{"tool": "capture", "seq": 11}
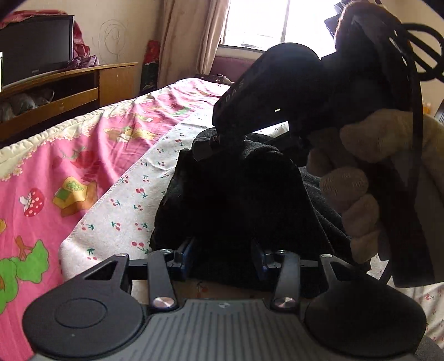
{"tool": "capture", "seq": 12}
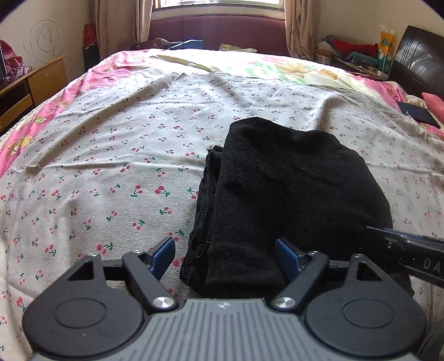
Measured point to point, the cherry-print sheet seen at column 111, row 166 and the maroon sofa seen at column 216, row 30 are 199.2 centimetres apart.
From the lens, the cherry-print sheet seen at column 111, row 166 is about 24.1 centimetres away.
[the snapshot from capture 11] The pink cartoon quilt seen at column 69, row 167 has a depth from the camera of 25.9 centimetres.
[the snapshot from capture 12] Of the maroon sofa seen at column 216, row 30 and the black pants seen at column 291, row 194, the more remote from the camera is the maroon sofa.
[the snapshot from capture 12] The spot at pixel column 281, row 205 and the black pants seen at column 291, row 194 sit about 1.8 centimetres from each other.
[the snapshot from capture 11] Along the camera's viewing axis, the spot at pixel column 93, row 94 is 84.1 centimetres out.
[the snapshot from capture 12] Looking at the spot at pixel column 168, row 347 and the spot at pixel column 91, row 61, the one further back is the spot at pixel column 91, row 61.
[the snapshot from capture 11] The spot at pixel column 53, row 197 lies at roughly 20.2 centimetres from the camera.
